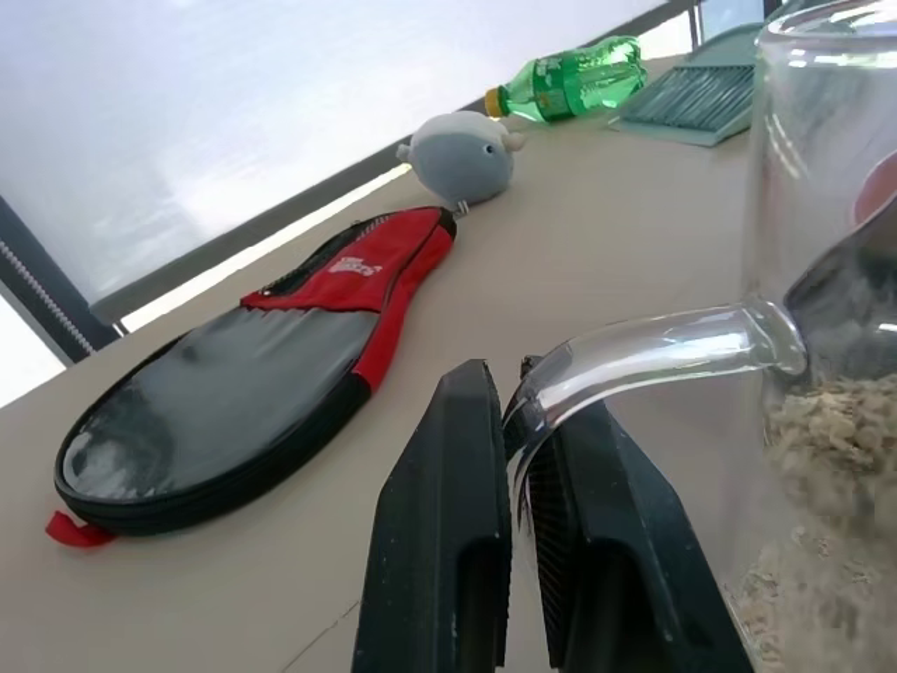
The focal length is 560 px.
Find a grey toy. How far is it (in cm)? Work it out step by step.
Pixel: (463, 150)
Endpoints: (431, 119), (503, 191)
Apparent size = sqrt((503 - 431)^2 + (191 - 119)^2) = 102 px
Actual size: about 7.8 cm
Depth = focal length * actual size / apparent size = 560 * 7.8 / 102 = 42.8 cm
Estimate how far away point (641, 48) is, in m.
0.513
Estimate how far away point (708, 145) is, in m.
0.386
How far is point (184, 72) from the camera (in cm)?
59.6
